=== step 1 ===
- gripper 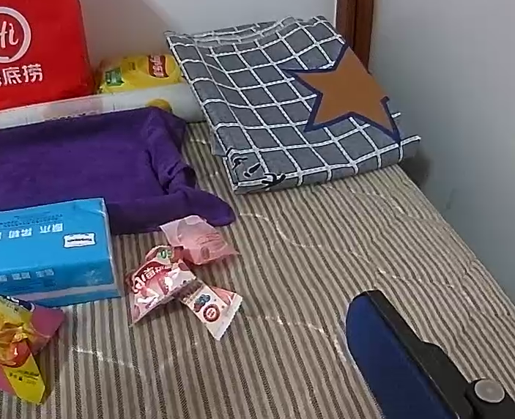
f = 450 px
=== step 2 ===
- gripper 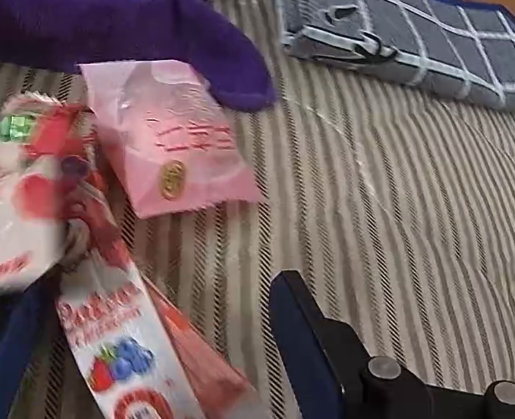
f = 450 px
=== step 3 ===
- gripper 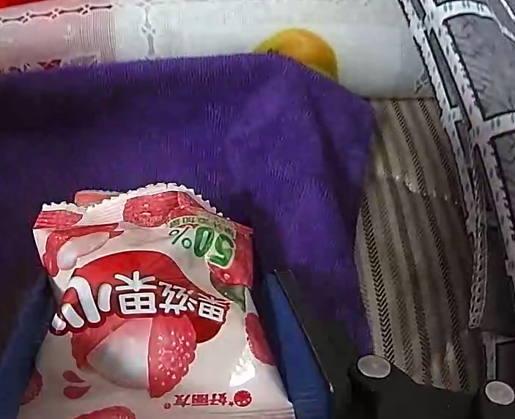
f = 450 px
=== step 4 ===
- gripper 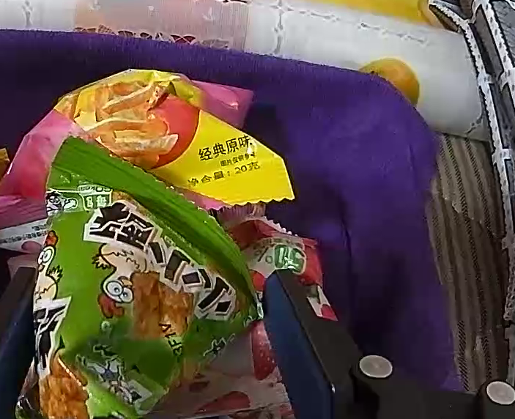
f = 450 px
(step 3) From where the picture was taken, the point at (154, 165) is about 18.0cm away.
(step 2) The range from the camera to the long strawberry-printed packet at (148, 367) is 9.0cm.
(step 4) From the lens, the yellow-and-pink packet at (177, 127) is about 13.3cm away.
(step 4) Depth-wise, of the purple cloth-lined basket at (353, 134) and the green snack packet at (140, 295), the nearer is the green snack packet.
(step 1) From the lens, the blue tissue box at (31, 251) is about 33.9cm away.
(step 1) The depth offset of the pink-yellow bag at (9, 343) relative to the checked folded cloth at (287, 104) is -31.5cm.
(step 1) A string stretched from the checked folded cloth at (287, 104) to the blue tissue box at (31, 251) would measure 38.6cm.
